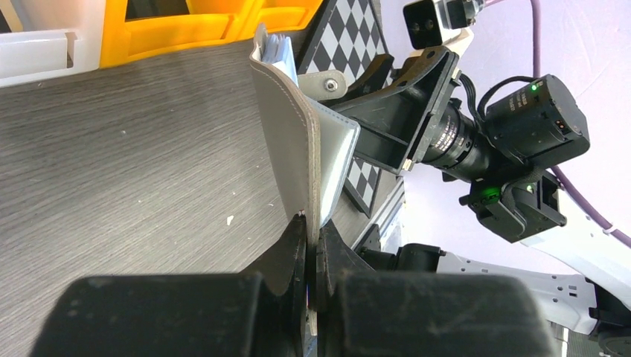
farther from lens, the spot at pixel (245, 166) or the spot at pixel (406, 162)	spot at pixel (245, 166)
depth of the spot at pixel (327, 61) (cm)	43.7
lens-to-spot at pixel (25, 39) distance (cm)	15.0
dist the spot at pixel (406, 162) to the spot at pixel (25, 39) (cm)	23.8
